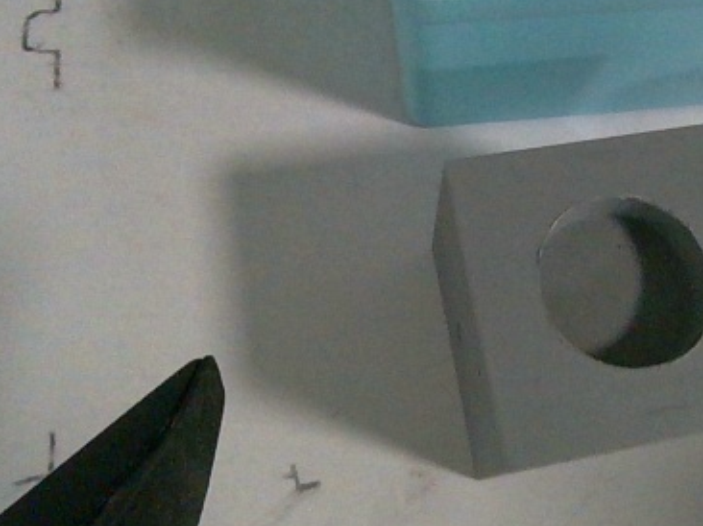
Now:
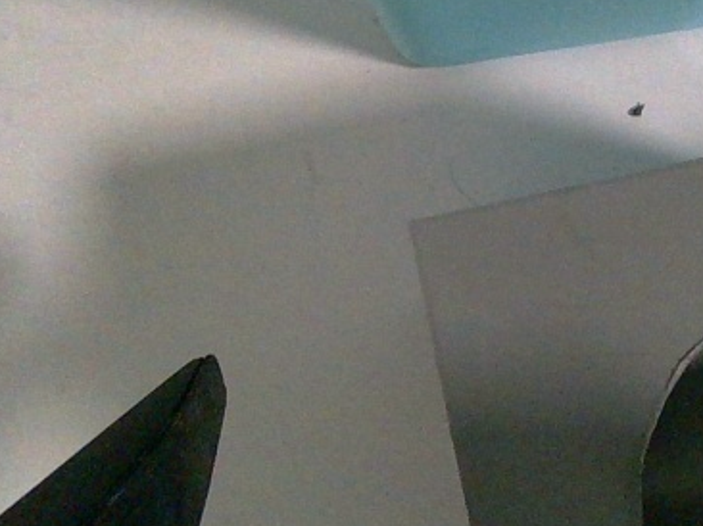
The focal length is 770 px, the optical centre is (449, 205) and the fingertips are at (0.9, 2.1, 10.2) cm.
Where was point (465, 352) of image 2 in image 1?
[466, 212]
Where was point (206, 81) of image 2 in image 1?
[293, 126]
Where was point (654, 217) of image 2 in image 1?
[546, 165]
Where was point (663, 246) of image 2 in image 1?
[549, 176]
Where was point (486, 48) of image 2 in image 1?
[460, 118]
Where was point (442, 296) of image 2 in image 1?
[456, 191]
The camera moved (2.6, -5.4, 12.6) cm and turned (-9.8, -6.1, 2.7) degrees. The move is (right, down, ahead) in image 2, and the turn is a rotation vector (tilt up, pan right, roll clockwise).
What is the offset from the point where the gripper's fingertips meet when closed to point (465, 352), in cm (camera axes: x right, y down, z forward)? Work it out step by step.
Match in image 1: (466, 212)
Lens distortion: small
Without the rotation = (466, 212) rotated by (9.8, 6.1, -2.7) degrees = (547, 76)
Disparity in y = 76 − 352 = -276 px
Pixels from centre = 76 − 205 = -129 px
Depth = (focal length × move down − pixels from centre × move ahead) ÷ disparity = (770 × (-5.4) − (-129) × 12.6) ÷ (-276) = (-4158 − (-1625.4)) ÷ (-276) = -2532.6 ÷ (-276) = 9.2 cm
Right of the camera = (x − centre x) × depth ÷ focal length = (465 − 449) × 9.2 ÷ 770 = 0.2 cm
Down from the camera = (y − centre y) × depth ÷ focal length = (352 − 205) × 9.2 ÷ 770 = 1.8 cm
From the fingertips = (right, down, depth) − fingertips = (0.2, 1.8, 9.2) − (0.9, 2.1, 10.2) = (-0.7, -0.3, -1.0) cm
Between the fingers? yes
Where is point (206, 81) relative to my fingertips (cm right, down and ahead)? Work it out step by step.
Match in image 1: (293, 126)
Lens distortion: small
Without the rotation = (293, 126) rotated by (9.8, 6.1, -2.7) degrees = (367, -3)
Disparity in x = 367 − 206 = 161 px
Pixels from centre = 367 − 449 = -82 px
Depth = (focal length × move right − pixels from centre × move ahead) ÷ disparity = (770 × 2.6 − (-82) × 12.6) ÷ 161 = (2002 − (-1033.2)) ÷ 161 = 3035.2 ÷ 161 = 18.9 cm
Right of the camera = (x − centre x) × depth ÷ focal length = (206 − 449) × 18.9 ÷ 770 = -6.0 cm
Down from the camera = (y − centre y) × depth ÷ focal length = (81 − 205) × 18.9 ÷ 770 = -3.0 cm
From the fingertips = (right, down, depth) − fingertips = (-6.0, -3.0, 18.9) − (0.9, 2.1, 10.2) = (-6.9, -5.1, 8.7) cm
Between the fingers? no
